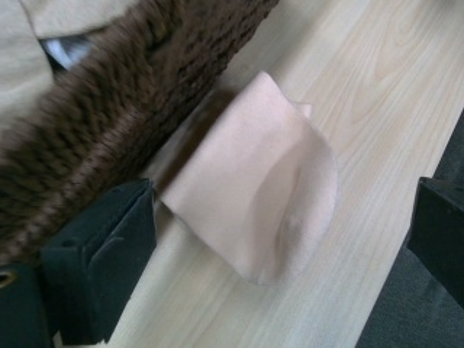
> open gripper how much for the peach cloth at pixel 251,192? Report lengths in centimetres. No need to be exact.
7 centimetres.
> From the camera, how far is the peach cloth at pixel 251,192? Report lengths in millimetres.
152 millimetres.
